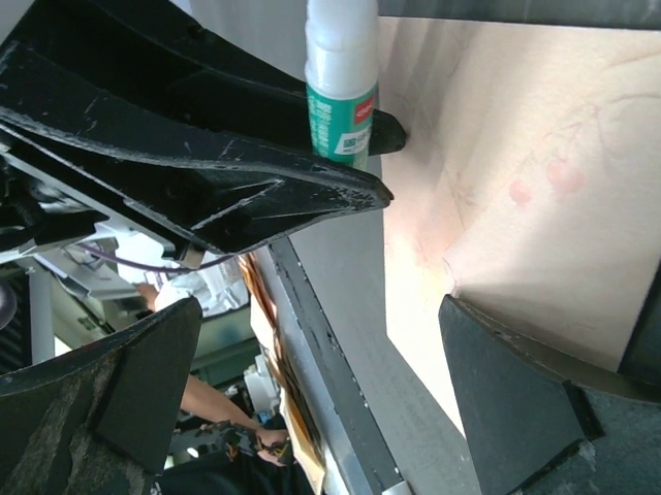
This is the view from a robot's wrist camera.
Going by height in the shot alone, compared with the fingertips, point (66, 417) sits lower.
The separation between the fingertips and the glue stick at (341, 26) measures 9.2 cm.
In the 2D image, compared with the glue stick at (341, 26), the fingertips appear lower.
